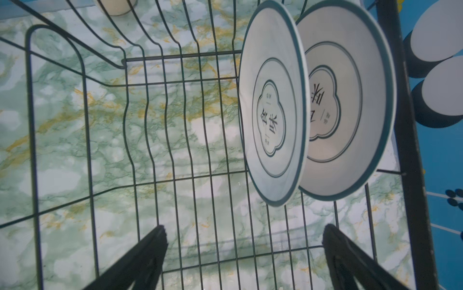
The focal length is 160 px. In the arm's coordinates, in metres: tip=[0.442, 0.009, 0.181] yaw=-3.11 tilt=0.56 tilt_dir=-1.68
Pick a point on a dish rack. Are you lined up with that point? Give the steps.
Dish rack: at (161, 96)
Where the gripper would land: (232, 187)
Error right in the image ≈ -0.114 m
Error up in the image ≈ 0.133 m
Image right, in the arm's axes = (cos(yaw), sin(yaw)) = (cos(-3.11), sin(-3.11)) = (-1.000, -0.032)
Image up, in the arm's axes = (-sin(yaw), cos(yaw)) = (0.032, -1.000)
Move = error right × image right + error up × image up = -0.114 × (-1.000, -0.032) + 0.133 × (0.032, -1.000) = (0.118, -0.129) m
Goal = tip + move = (0.442, 0.009) + (0.118, -0.129) = (0.560, -0.120) m
Length of the move = √(0.118² + (-0.129)²) = 0.175 m
Lined up (within 0.02 m)? 0.175 ≥ 0.02, so no
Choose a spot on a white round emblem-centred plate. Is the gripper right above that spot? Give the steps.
White round emblem-centred plate: at (274, 76)
Where the gripper would land: (232, 187)
Error right in the image ≈ 0.032 m
Error up in the image ≈ 0.109 m
Image right, in the arm's axes = (cos(yaw), sin(yaw)) = (cos(-3.11), sin(-3.11)) = (-1.000, -0.032)
Image up, in the arm's axes = (-sin(yaw), cos(yaw)) = (0.032, -1.000)
Move = error right × image right + error up × image up = 0.032 × (-1.000, -0.032) + 0.109 × (0.032, -1.000) = (-0.029, -0.110) m
Goal = tip + move = (0.442, 0.009) + (-0.029, -0.110) = (0.413, -0.101) m
Length of the move = √((-0.029)² + (-0.110)²) = 0.114 m
Lined up (within 0.02 m)? 0.114 ≥ 0.02, so no
